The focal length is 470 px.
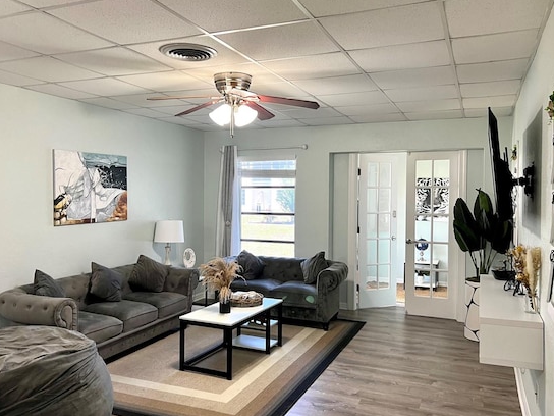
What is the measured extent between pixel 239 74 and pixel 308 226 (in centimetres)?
333

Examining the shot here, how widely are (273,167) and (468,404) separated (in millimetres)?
4254

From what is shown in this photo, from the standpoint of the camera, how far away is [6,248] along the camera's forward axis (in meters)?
4.21

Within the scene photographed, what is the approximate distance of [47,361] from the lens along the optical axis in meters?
2.66

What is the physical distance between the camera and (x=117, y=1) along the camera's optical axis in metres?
2.38

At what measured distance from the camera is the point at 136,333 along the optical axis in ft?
15.5

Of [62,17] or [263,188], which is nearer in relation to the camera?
[62,17]

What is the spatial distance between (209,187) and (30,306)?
377 centimetres

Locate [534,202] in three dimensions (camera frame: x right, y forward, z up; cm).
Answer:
(159, 297, 3)

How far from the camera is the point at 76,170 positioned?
16.2ft

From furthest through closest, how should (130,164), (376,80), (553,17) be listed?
(130,164) → (376,80) → (553,17)

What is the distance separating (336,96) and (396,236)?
333cm

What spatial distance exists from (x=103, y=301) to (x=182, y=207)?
224 centimetres

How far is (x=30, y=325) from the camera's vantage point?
375 centimetres

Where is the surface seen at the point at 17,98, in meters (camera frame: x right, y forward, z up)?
(-2.39, 4.31, 1.01)

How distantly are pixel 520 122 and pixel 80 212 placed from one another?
4.39 m

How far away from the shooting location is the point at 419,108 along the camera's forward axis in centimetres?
531

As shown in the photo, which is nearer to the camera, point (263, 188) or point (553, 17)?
point (553, 17)

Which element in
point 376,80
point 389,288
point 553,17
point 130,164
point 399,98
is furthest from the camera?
point 389,288

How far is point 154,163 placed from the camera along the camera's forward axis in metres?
6.20

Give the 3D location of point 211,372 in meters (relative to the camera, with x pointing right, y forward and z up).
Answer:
(-0.58, 4.14, -1.44)

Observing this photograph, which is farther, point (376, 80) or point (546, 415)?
point (376, 80)

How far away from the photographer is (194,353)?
4.69m
